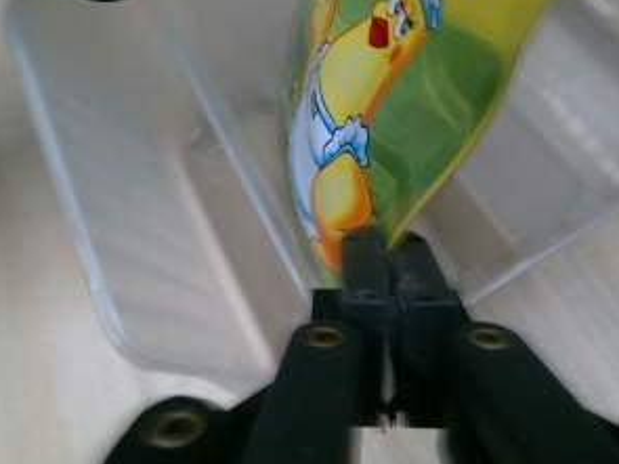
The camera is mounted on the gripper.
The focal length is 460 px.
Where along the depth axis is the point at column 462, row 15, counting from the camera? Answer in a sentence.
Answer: I'd say 3.1 inches.
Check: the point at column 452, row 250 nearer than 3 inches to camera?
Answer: no
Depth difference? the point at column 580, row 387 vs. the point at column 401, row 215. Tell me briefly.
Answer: About 2.4 inches.
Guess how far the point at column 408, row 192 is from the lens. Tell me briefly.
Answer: Around 3.7 inches.
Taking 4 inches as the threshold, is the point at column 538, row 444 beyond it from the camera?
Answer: no
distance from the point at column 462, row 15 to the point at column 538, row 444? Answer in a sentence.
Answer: I'd say 2.7 inches.
